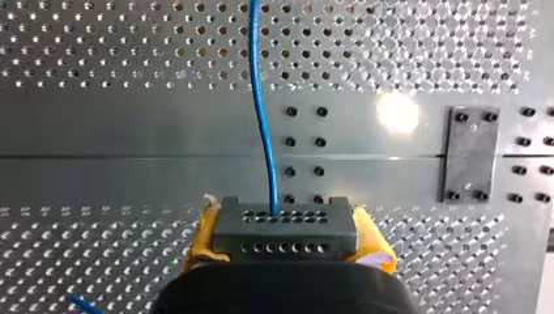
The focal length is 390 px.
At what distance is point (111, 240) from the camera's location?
40.6cm

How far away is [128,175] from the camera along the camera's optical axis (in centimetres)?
39.4

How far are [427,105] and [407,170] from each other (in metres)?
0.069

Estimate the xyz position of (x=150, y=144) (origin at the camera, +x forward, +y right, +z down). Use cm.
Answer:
(38.9, -12.6, -2.3)

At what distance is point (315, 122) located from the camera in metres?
0.393

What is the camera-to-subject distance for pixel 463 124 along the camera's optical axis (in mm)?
396

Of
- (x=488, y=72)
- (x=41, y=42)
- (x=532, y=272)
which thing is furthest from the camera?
(x=532, y=272)

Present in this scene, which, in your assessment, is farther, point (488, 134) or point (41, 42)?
point (488, 134)

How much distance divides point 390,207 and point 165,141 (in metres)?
0.240

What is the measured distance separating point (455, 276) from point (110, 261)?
1.216 ft

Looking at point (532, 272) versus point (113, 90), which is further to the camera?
point (532, 272)

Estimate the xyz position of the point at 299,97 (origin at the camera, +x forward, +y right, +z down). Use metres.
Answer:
(0.387, 0.021, -0.069)

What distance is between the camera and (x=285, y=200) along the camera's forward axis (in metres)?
0.408

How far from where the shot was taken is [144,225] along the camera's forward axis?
40.5 cm

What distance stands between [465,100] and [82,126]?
0.378 meters

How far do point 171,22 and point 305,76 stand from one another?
0.134m

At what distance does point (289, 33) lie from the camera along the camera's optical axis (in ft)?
1.240

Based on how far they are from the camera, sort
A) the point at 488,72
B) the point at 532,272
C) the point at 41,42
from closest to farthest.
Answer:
the point at 41,42
the point at 488,72
the point at 532,272

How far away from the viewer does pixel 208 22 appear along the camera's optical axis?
0.369 meters

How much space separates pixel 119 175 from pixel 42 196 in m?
0.079

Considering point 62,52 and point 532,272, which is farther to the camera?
point 532,272

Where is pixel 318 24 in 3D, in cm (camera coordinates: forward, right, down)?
(37.4, 3.7, -13.6)

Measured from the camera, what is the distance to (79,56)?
36.9cm
